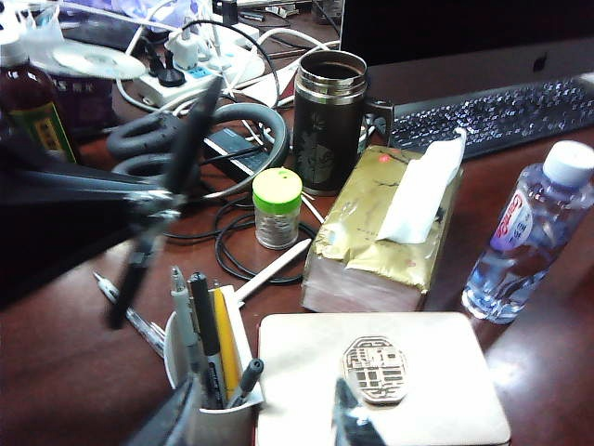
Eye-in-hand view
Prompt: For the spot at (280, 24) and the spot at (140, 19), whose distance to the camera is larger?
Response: The spot at (280, 24)

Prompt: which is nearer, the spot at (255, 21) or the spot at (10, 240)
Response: The spot at (10, 240)

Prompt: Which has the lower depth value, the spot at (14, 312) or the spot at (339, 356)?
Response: The spot at (339, 356)

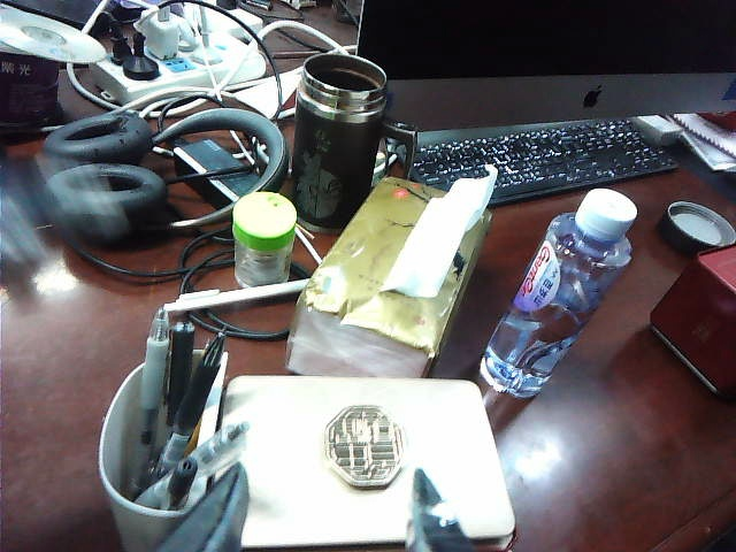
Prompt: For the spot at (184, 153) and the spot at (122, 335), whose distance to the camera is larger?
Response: The spot at (184, 153)

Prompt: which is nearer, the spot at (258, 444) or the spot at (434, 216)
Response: The spot at (258, 444)

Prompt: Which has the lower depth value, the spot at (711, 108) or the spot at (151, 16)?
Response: The spot at (151, 16)

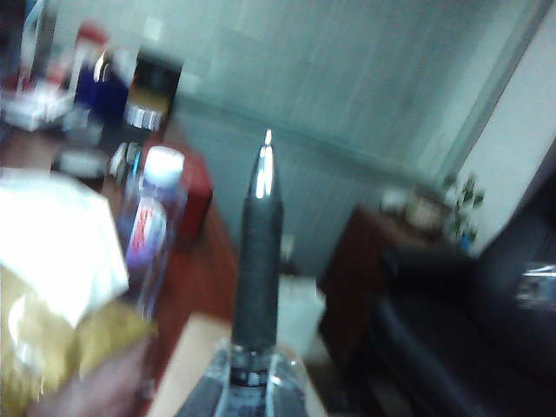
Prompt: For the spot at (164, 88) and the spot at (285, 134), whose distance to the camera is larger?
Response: The spot at (285, 134)

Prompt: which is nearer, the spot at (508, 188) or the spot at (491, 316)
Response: The spot at (491, 316)

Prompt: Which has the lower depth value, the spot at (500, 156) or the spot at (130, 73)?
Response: The spot at (130, 73)

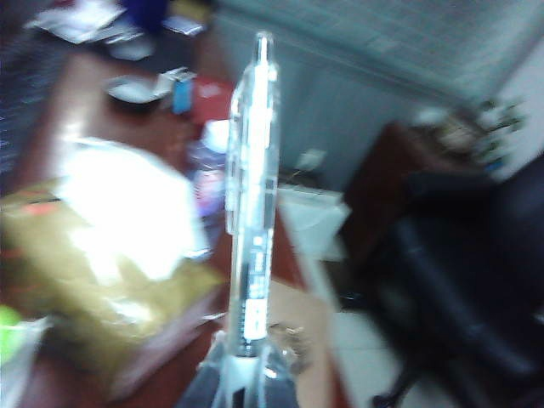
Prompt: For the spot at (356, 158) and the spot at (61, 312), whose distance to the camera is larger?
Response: The spot at (356, 158)

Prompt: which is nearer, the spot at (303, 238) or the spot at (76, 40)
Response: The spot at (76, 40)

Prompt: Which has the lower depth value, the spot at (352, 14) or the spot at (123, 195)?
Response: The spot at (123, 195)

